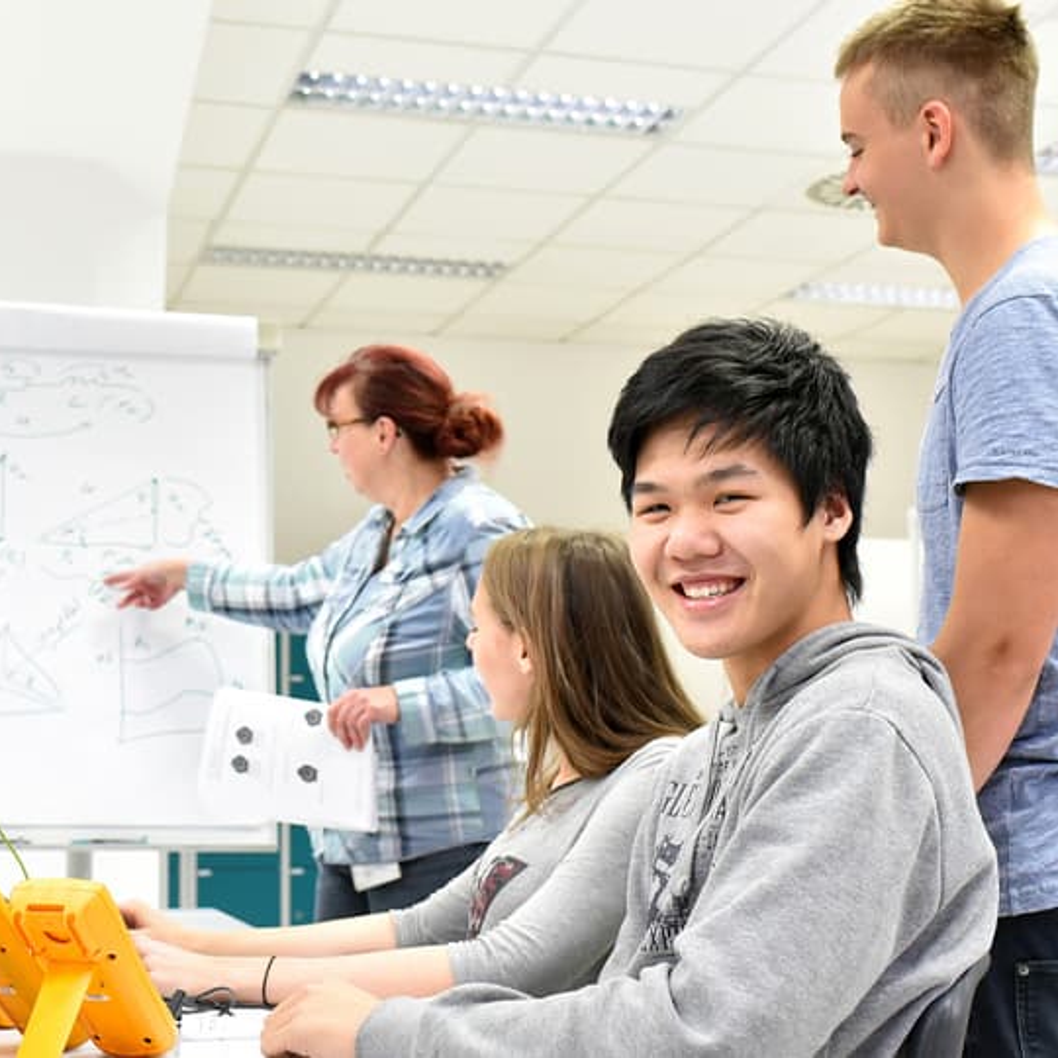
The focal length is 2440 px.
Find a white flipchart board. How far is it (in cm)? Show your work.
Pixel: (42, 553)
Edges: (73, 839), (85, 310)
Apparent size = sqrt((85 - 73)^2 + (839 - 310)^2) = 529 px
Real size: about 94.9 cm
Depth = focal length * real size / apparent size = 2440 * 94.9 / 529 = 437.7 cm
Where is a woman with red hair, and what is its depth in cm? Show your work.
Pixel: (386, 624)
Edges: (375, 345), (402, 906)
Apparent size = sqrt((402 - 375)^2 + (906 - 345)^2) = 562 px
Real size: about 88.3 cm
Depth = focal length * real size / apparent size = 2440 * 88.3 / 562 = 383.4 cm
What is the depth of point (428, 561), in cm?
381.4
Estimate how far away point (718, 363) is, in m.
2.455
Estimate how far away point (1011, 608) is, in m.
2.481
